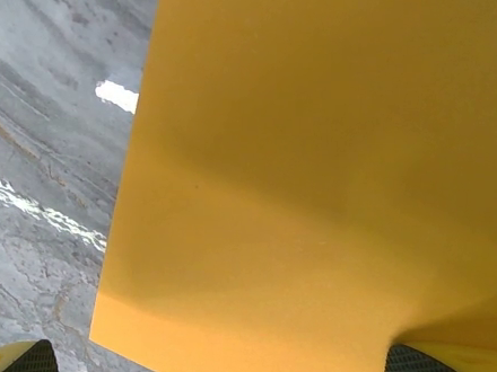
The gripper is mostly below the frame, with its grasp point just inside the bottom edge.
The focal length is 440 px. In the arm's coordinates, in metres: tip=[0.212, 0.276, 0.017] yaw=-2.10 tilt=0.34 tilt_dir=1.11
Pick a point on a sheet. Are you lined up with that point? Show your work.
Sheet: pixel (369, 144)
Spot straight below the gripper: (240, 330)
Gap right in the image ≈ 0.023 m
Gap up in the image ≈ 0.048 m
Image right, in the arm's axes = (cos(yaw), sin(yaw)) = (cos(-2.10), sin(-2.10)) = (-0.505, -0.863)
Image up, in the arm's axes = (-sin(yaw), cos(yaw)) = (0.863, -0.505)
Move = gap right * image right + gap up * image up = 0.023 * (-0.505, -0.863) + 0.048 * (0.863, -0.505) = (0.030, -0.044) m
New position = tip + move = (0.212, 0.276) + (0.030, -0.044) = (0.242, 0.232) m
Distance to move = sqrt(0.030^2 + (-0.044)^2) = 0.053 m
Lined up (within 0.02 m)? 0.053 >= 0.02, so no
